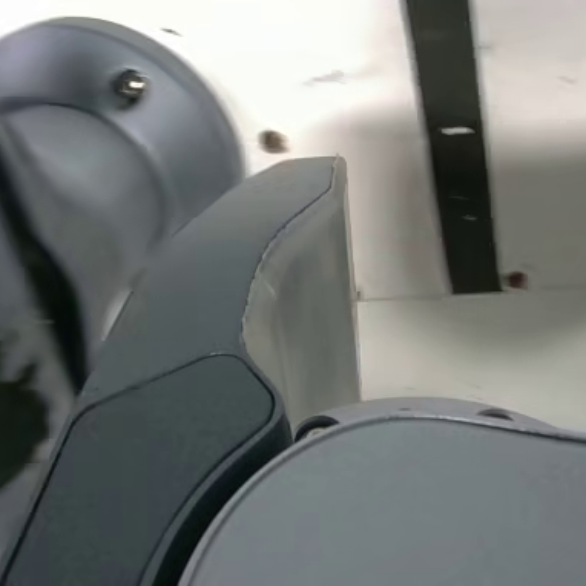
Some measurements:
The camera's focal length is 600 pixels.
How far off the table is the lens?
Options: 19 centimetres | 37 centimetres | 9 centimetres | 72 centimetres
19 centimetres

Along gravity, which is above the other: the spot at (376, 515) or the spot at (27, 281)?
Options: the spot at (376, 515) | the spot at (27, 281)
the spot at (376, 515)

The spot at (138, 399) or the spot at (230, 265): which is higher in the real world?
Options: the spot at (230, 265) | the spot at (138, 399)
the spot at (138, 399)

